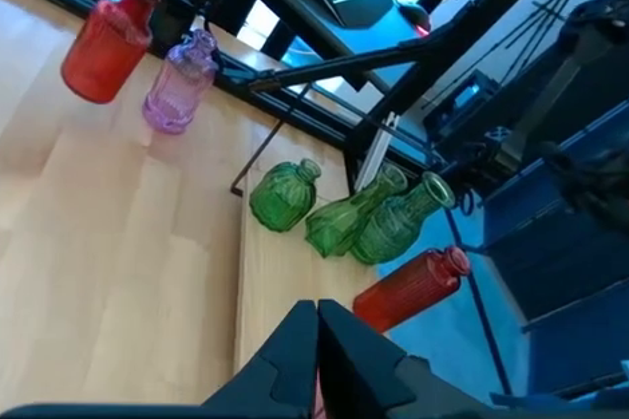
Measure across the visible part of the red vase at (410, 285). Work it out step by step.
Physical size ~ 4.9 cm
Endpoints: (400, 267), (425, 309)
Apparent size = sqrt((425 - 400)**2 + (309 - 267)**2) = 49 px
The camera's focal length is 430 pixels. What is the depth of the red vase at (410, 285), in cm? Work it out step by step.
Distance = focal length * physical size / apparent size = 430 * 4.9 / 49 = 43.0 cm
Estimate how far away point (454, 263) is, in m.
0.43
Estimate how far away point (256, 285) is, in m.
0.45
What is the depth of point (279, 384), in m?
0.06
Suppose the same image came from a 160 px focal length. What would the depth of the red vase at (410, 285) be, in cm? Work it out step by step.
Distance = focal length * physical size / apparent size = 160 * 4.9 / 49 = 16.0 cm
